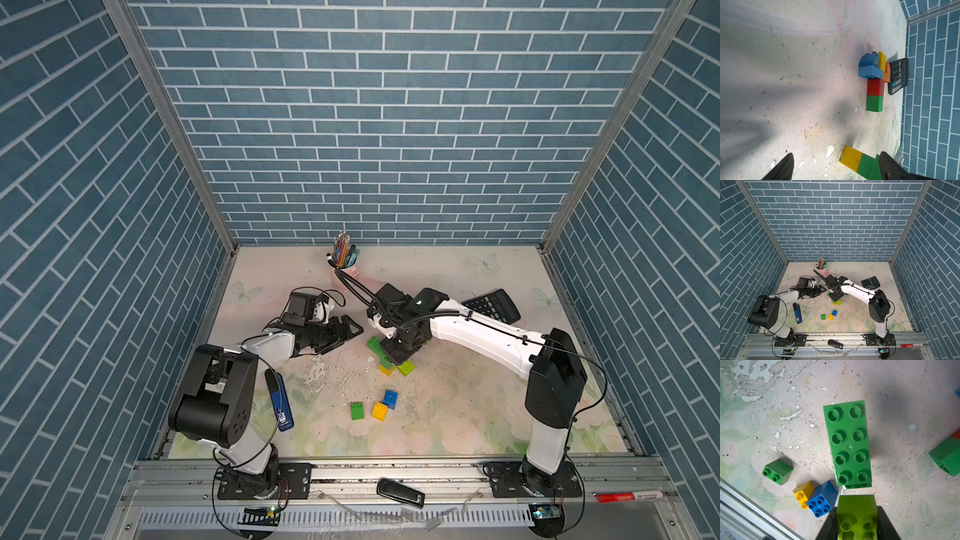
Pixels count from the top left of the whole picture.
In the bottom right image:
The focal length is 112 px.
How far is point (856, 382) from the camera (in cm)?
17.0
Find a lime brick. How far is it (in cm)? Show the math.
Pixel: (857, 504)
Endpoints: (837, 519), (877, 519)
Size in the image = 877 - 837 = 40 px
Physical size ≈ 3.0 cm
Depth = focal length * physical size / size in the image = 112 * 3.0 / 40 = 8.4 cm
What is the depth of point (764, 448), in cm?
20.1
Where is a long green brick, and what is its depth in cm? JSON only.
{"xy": [848, 442], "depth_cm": 8.9}
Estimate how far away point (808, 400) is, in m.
0.179
